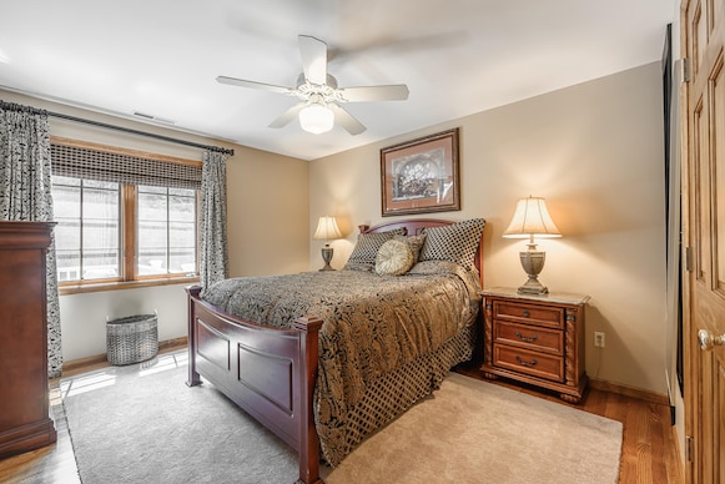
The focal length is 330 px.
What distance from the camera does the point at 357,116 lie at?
342 cm

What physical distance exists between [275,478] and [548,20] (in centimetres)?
300

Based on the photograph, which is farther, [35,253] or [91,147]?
[91,147]

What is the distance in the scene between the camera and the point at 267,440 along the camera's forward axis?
77.7 inches

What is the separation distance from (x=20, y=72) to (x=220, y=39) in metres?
1.76

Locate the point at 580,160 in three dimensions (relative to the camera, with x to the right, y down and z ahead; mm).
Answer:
(1817, -680, 2729)

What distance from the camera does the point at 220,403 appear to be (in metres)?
2.42

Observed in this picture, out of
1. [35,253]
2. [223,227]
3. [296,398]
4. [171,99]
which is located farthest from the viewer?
[223,227]

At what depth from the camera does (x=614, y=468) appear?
1701 mm

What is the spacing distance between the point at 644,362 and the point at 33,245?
4213 mm

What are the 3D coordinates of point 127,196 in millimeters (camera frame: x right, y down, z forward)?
(-2531, -491, 3503)

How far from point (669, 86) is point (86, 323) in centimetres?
513

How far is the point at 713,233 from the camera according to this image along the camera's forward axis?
1.01m

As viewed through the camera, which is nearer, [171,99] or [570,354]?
[570,354]

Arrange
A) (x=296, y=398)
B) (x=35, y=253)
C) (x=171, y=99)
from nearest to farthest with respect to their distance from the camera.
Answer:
(x=296, y=398)
(x=35, y=253)
(x=171, y=99)

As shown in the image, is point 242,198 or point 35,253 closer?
point 35,253

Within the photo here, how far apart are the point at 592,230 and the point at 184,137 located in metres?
4.34

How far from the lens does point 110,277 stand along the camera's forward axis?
11.2ft

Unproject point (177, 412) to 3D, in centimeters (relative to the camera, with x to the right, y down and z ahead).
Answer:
(-131, 120, 230)

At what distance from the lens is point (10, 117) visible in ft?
9.03

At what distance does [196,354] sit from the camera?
8.78ft

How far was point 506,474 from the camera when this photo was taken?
65.9 inches

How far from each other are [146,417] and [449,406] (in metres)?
2.11
